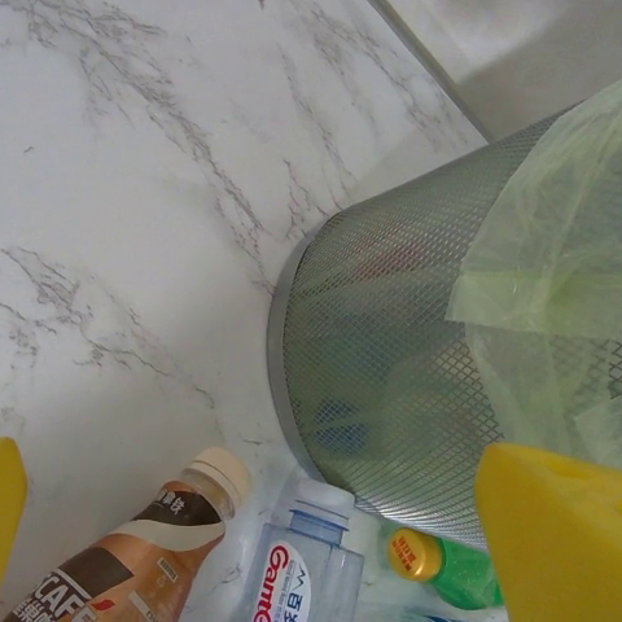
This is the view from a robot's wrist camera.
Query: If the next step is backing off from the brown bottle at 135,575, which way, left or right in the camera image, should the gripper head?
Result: right
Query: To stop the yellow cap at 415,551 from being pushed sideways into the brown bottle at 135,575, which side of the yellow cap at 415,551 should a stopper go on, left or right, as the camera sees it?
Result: left
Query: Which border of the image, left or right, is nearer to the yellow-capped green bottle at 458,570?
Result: right
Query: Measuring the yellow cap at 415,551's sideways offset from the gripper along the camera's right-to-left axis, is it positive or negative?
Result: negative
